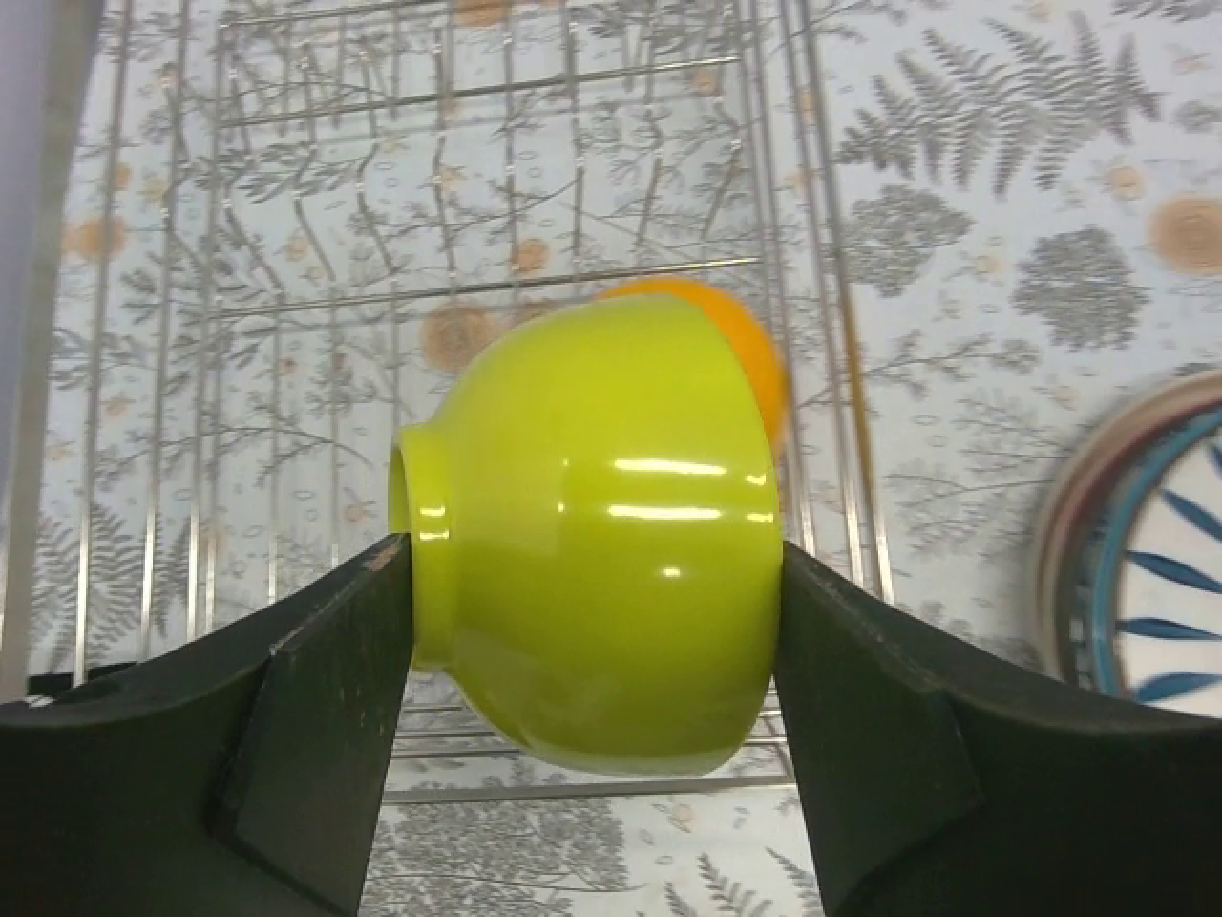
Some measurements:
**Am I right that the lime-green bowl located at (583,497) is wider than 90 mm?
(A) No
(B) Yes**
A

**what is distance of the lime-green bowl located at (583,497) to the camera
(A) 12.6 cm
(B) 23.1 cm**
A

